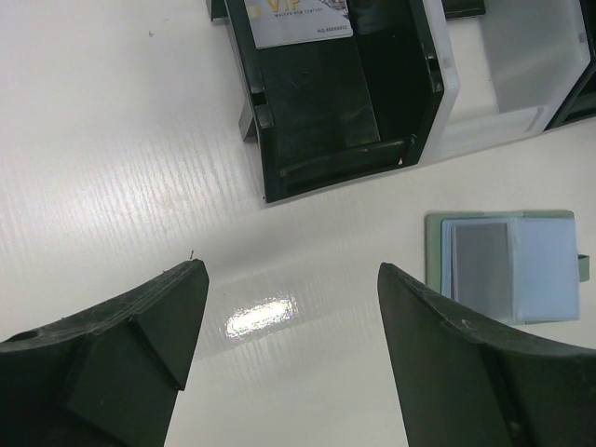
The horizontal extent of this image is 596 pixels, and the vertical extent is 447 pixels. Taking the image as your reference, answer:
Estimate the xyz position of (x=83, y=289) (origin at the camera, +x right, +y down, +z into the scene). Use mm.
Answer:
(-150, 43, 248)

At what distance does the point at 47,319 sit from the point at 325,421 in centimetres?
21.8

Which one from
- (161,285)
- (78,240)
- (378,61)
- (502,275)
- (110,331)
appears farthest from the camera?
(502,275)

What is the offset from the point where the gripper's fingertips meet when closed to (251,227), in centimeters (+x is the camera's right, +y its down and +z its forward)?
(-3.3, -1.6, 12.4)

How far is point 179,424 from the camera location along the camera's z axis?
0.868 ft

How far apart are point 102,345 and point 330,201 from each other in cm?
22.8

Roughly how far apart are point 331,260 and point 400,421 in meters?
0.15

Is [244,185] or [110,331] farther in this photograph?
[244,185]

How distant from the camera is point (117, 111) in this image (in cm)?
25.1

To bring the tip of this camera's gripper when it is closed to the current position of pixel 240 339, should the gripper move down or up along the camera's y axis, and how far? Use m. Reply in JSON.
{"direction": "down", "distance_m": 0.068}

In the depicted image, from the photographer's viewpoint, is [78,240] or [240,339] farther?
[240,339]

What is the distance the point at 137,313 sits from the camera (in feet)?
0.29

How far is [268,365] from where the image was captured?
27.9 centimetres

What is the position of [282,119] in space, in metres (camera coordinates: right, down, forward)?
(-0.015, -0.082, 0.277)

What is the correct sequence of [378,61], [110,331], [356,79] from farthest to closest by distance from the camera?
[356,79], [378,61], [110,331]

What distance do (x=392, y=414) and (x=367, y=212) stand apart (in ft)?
0.56

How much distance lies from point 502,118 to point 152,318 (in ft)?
0.92

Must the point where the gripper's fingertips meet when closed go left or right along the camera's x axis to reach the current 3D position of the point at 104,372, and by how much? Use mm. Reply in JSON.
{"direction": "left", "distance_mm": 36}

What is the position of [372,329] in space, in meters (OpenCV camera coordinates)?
(0.057, 0.084, 0.299)

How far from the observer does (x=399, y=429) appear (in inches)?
12.11

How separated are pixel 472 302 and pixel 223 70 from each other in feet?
0.91

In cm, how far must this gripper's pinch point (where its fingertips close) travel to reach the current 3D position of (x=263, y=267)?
13.0

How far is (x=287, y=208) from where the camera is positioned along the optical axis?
0.28 m

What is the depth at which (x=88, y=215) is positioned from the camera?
248 mm

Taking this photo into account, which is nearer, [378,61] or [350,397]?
[378,61]

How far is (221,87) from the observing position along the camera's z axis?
0.875 ft

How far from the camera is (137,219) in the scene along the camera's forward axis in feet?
0.84
